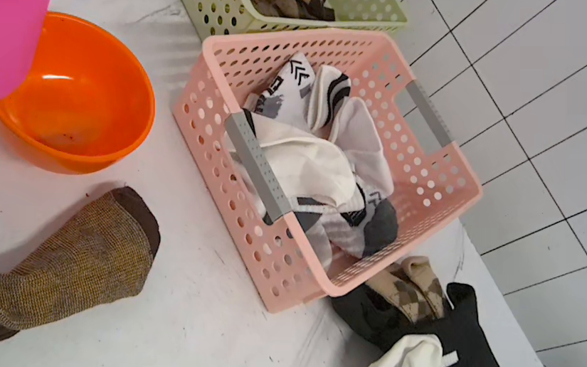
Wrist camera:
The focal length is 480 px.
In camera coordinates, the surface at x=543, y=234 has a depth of 662 millimeters.
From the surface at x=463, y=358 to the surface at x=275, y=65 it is 310 millimeters.
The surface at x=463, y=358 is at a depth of 456 millimeters.
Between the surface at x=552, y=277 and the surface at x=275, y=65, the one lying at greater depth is the surface at x=552, y=277.
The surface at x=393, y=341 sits 428 millimeters from the camera.
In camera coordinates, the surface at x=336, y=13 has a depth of 692 millimeters.
